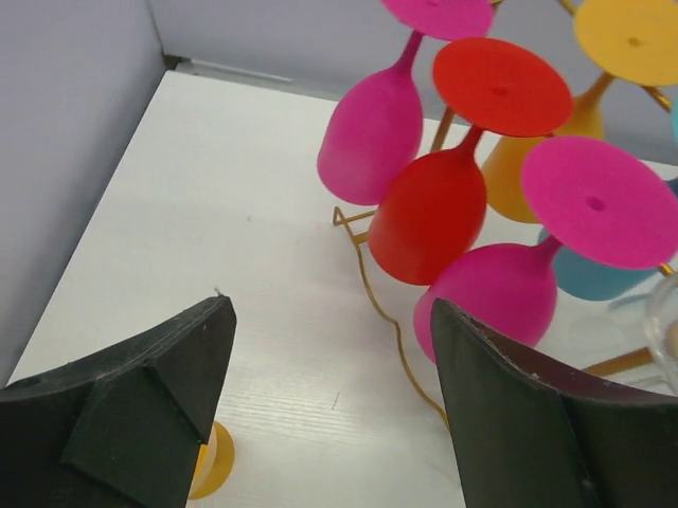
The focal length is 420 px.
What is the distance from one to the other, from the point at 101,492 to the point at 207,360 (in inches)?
1.94

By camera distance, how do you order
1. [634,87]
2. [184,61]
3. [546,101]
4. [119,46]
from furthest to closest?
1. [184,61]
2. [634,87]
3. [119,46]
4. [546,101]

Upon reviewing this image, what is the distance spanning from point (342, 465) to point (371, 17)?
570mm

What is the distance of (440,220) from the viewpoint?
28.0 centimetres

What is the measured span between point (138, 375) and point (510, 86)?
213mm

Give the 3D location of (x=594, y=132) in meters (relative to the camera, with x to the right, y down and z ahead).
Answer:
(0.179, -0.089, 0.292)

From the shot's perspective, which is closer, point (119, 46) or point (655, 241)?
point (655, 241)

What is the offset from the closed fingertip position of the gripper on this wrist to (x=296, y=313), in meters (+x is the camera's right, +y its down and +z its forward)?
(-0.052, 0.050, 0.346)

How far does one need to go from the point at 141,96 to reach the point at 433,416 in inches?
24.34

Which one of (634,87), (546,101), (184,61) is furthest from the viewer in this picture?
(184,61)

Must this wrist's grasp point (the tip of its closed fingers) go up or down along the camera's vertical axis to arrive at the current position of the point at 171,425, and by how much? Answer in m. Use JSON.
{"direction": "down", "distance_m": 0.024}

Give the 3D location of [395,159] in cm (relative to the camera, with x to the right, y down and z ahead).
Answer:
(4.0, -7.6, 31.8)

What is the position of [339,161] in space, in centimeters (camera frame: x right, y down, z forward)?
(-0.3, -7.8, 33.6)

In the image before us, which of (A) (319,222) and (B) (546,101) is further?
(A) (319,222)

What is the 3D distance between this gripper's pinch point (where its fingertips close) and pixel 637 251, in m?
0.13

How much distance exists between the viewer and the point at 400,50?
610 millimetres

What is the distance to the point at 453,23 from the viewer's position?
23.5cm

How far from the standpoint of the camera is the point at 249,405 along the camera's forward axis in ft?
1.46

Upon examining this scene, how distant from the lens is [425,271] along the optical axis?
30.7 cm

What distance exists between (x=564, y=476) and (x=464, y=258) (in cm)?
21.6

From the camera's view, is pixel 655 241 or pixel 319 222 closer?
pixel 655 241

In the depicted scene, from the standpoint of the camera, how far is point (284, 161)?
59.7 cm

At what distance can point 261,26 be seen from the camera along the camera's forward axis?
611mm

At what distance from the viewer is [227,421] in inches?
17.13

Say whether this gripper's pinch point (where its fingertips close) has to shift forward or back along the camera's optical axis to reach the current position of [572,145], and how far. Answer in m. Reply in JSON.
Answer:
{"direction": "forward", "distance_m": 0.050}

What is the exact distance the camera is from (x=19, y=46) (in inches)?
15.71

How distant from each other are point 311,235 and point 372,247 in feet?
0.72
